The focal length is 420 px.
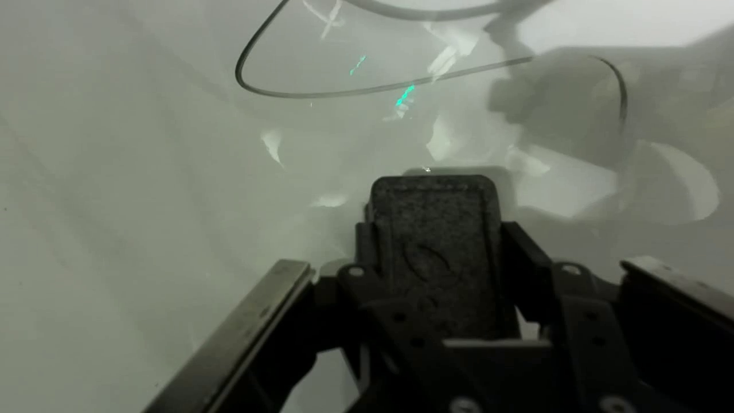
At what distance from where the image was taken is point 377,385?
0.279 feet

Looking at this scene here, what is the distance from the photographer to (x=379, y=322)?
9.3cm

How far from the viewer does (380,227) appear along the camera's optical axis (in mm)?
159

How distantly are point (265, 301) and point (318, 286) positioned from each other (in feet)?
0.064

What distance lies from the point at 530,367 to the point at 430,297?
6.4cm

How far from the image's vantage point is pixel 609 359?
8.3 cm

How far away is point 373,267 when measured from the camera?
0.127 meters

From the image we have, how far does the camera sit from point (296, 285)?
114 millimetres

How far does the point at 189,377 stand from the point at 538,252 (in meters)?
0.110

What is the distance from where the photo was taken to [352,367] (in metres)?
0.116

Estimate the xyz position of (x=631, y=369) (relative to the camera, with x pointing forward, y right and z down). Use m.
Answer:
(0.080, 0.051, 0.031)

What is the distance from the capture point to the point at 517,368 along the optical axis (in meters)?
0.090

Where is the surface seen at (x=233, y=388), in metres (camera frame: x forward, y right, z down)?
(0.081, -0.026, 0.035)

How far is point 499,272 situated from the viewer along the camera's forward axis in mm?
154

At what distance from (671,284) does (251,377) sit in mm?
110

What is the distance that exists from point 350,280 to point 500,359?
0.045 metres

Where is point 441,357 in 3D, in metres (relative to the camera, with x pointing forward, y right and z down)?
(0.083, 0.015, 0.030)
